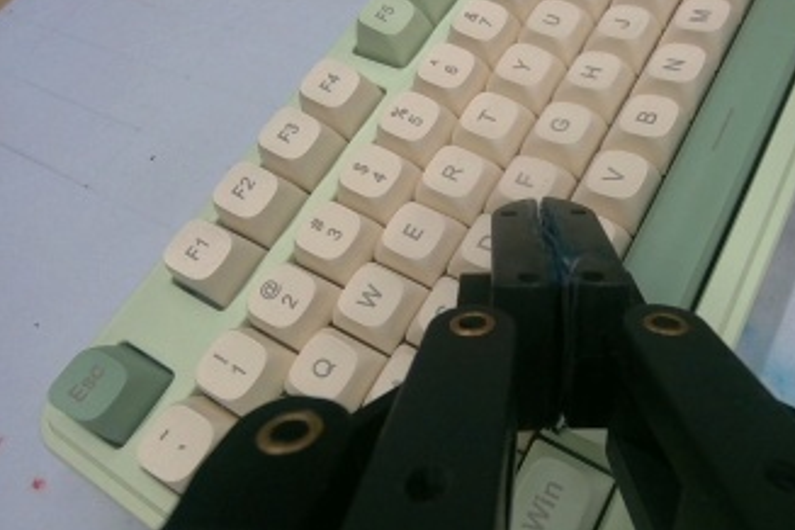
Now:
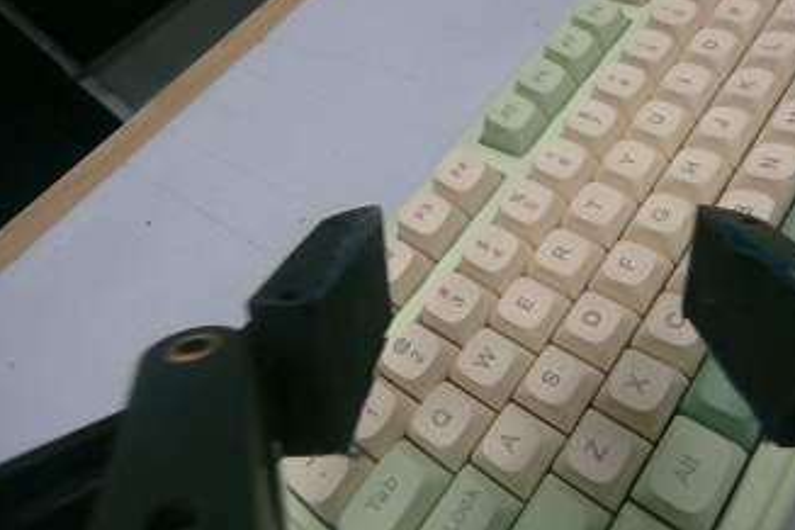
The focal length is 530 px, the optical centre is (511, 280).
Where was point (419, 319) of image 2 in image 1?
[291, 258]
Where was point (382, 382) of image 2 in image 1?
[250, 333]
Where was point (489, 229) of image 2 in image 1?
[369, 150]
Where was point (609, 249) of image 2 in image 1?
[504, 166]
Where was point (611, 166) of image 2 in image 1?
[504, 74]
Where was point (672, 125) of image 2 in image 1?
[569, 26]
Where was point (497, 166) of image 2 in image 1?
[374, 79]
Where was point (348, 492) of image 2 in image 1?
hidden
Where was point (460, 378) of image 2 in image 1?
[343, 321]
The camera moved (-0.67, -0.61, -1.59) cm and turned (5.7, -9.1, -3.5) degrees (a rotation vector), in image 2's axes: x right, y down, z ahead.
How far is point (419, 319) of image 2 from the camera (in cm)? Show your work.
In image 1: (291, 258)
Lens distortion: small
Without the rotation = (291, 258) rotated by (-5.7, 9.1, 3.5) degrees = (384, 300)
Disparity in x = 384 − 419 = -35 px
Pixels from centre = 384 − 511 = -127 px
Depth = (focal length × move right − pixels from centre × move ahead) / disparity = (530 × (-0.67) − (-127) × (-1.59)) / (-35) = (-355.1 − 201.93) / (-35) = -557.03 / (-35) = 15.9 cm
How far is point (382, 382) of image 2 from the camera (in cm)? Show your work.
In image 1: (250, 333)
Lens distortion: small
Without the rotation = (250, 333) rotated by (-5.7, 9.1, 3.5) degrees = (341, 369)
Disparity in x = 341 − 382 = -41 px
Pixels from centre = 341 − 511 = -170 px
Depth = (focal length × move right − pixels from centre × move ahead) / disparity = (530 × (-0.67) − (-170) × (-1.59)) / (-41) = (-355.1 − 270.3) / (-41) = -625.4 / (-41) = 15.3 cm
